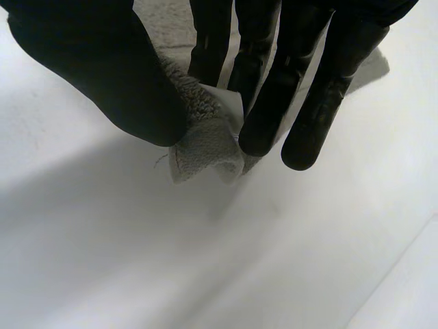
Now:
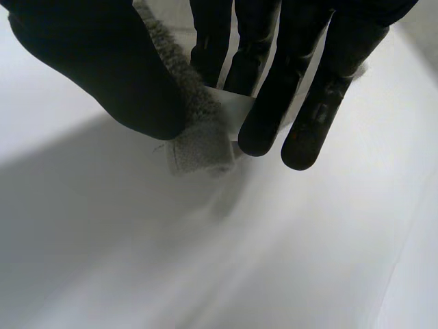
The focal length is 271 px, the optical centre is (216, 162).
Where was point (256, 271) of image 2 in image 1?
[326, 189]
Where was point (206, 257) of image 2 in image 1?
[293, 171]
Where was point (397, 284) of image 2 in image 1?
[436, 229]
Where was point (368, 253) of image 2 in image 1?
[413, 199]
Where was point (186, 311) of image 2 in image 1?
[278, 202]
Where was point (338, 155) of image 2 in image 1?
[396, 119]
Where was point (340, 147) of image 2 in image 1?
[399, 114]
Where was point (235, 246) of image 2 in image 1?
[312, 168]
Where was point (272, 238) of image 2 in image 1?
[338, 169]
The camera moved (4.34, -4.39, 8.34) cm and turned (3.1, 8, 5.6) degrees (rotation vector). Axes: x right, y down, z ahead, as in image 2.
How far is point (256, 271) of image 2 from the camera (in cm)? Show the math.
Same point in image 1: (326, 189)
Lens distortion: small
Without the rotation = (326, 189) rotated by (-3.1, -8, -5.6) degrees = (287, 194)
Shift in y = 194 - 271 = -77 px
Pixels from centre = 194 - 162 = 32 px
Depth = (focal length * move down - pixels from centre * move ahead) / shift = (271 * (-4.39) - 32 * 8.34) / (-77) = (-1189.69 - 266.88) / (-77) = -1456.57 / (-77) = 18.9 cm
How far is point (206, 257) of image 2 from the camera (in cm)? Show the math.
Same point in image 1: (293, 171)
Lens distortion: small
Without the rotation = (293, 171) rotated by (-3.1, -8, -5.6) degrees = (255, 180)
Shift in y = 180 - 257 = -77 px
Pixels from centre = 180 - 162 = 18 px
Depth = (focal length * move down - pixels from centre * move ahead) / shift = (271 * (-4.39) - 18 * 8.34) / (-77) = (-1189.69 - 150.12) / (-77) = -1339.81 / (-77) = 17.4 cm
